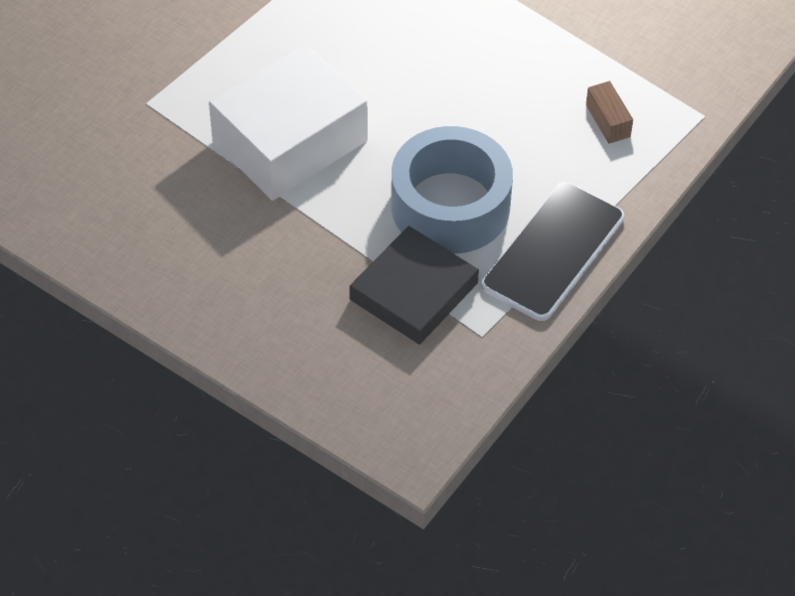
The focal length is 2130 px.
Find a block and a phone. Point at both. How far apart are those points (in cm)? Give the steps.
Block: at (609, 111), depth ≈ 195.1 cm
Phone: at (553, 250), depth ≈ 187.9 cm
Difference across the image ≈ 14.1 cm
Depth difference = 195.1 - 187.9 = 7.2 cm
Distance = √(difference across the image² + depth difference²) = √(14.1² + 7.2²) = 15.8 cm
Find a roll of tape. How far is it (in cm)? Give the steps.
Pixel: (452, 159)
Edge pixels: (452, 126), (452, 251)
Size in the image = 251 - 126 = 125 px
Real size ≈ 11.6 cm
Depth = focal length × real size / size in the image = 2130 × 11.6 / 125 = 197.7 cm
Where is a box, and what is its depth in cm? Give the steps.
Pixel: (413, 284)
Edge pixels: (380, 319), (446, 249)
Size in the image = √((446 - 380)² + (319 - 249)²) = 96 px
Real size ≈ 8.7 cm
Depth = focal length × real size / size in the image = 2130 × 8.7 / 96 = 193.0 cm
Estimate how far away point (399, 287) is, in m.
1.837
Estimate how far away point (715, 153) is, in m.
1.957
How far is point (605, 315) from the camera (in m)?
2.951
